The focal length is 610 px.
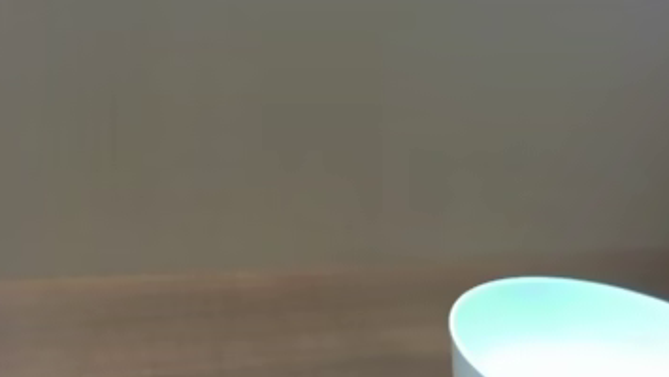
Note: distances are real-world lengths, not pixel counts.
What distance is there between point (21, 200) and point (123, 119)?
0.13 meters

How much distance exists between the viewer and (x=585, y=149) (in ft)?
2.32

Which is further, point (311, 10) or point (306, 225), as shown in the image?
point (306, 225)

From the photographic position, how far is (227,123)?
23.19 inches

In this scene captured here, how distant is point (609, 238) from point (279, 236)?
396 mm

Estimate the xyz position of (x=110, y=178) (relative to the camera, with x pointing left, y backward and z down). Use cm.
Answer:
(21.7, -57.4, -1.0)

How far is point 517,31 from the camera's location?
0.64 metres

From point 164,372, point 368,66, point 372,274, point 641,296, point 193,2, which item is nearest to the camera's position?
point 641,296

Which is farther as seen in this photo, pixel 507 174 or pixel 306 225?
pixel 507 174

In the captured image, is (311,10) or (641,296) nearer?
(641,296)

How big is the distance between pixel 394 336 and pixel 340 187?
17.6 cm

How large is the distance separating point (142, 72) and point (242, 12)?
0.11 metres

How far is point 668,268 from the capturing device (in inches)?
28.52

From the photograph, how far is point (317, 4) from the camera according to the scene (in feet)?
1.90

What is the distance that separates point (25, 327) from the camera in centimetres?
49.7

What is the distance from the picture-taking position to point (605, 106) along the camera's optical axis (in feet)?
2.29

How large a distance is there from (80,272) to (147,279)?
70mm

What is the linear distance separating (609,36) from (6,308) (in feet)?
2.13

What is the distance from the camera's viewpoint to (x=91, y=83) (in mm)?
545

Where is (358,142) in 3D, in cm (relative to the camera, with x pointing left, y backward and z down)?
(-2.3, -63.2, -4.5)

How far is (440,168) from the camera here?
666 mm

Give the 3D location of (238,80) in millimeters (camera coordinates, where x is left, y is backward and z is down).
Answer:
(92, -580, -101)

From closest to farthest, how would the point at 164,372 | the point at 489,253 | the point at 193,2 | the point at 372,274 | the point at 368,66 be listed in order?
1. the point at 164,372
2. the point at 193,2
3. the point at 368,66
4. the point at 372,274
5. the point at 489,253
